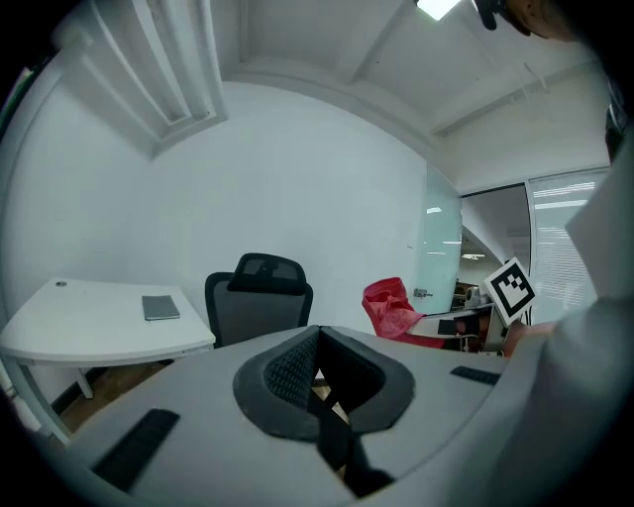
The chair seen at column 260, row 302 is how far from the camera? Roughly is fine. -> Approximately 65cm.
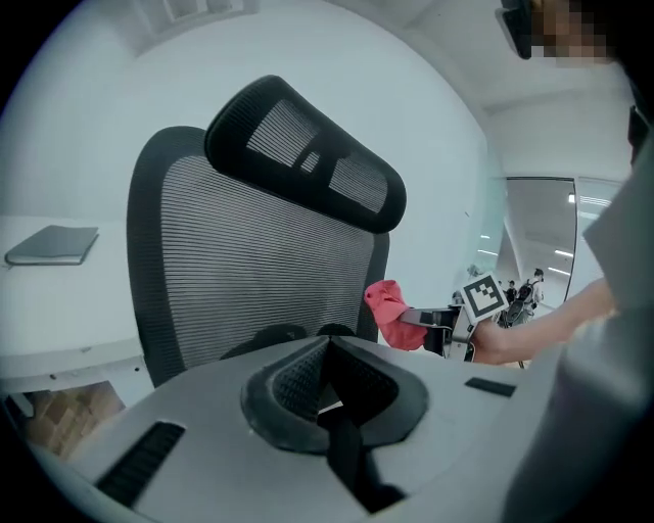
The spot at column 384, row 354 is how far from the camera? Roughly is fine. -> Approximately 8cm.
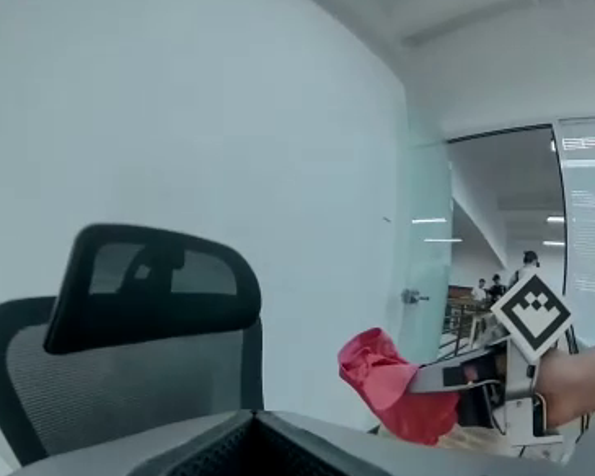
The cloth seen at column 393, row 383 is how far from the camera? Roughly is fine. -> Approximately 23cm.
